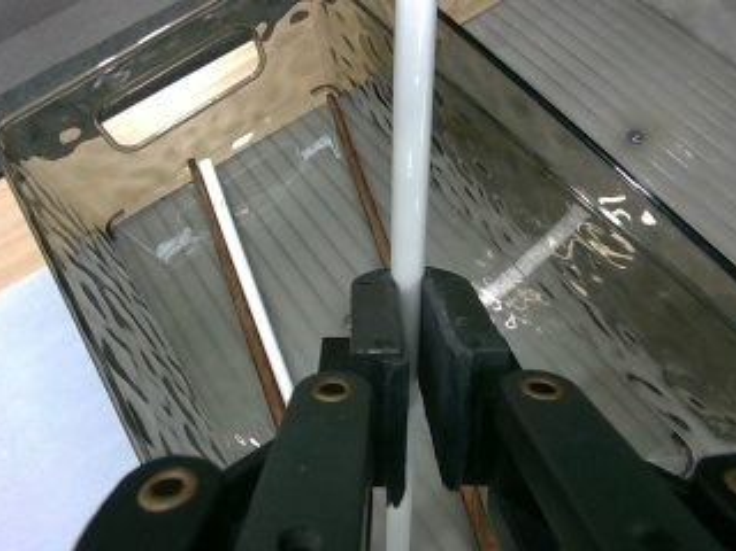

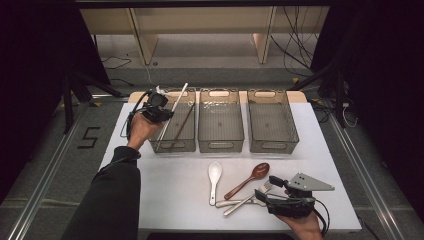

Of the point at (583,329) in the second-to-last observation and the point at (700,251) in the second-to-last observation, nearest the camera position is the point at (700,251) in the second-to-last observation.
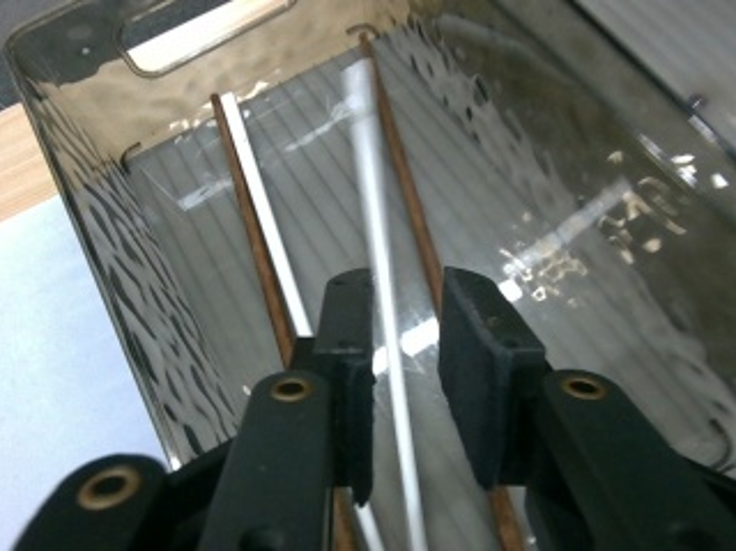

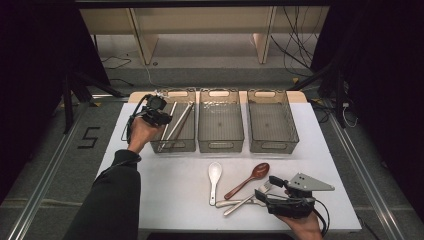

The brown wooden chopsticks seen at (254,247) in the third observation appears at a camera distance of twenty-two centimetres.
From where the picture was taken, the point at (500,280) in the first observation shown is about twenty-three centimetres away.
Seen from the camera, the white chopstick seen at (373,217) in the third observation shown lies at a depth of twenty-two centimetres.
